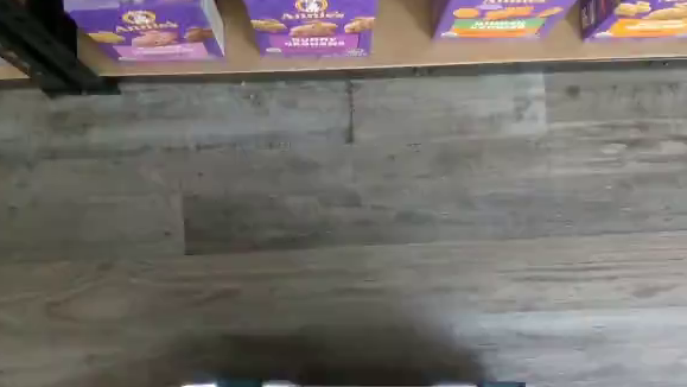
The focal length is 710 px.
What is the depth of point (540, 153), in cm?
98.2
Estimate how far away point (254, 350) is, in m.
0.988
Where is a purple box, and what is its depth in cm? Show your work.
Pixel: (329, 25)
Opposite edges: (252, 23), (374, 23)
Apparent size = 374 - 252 = 122 px
Physical size ~ 13.7 cm
Depth = focal length * physical size / apparent size = 710 * 13.7 / 122 = 79.7 cm
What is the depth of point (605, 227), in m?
0.977
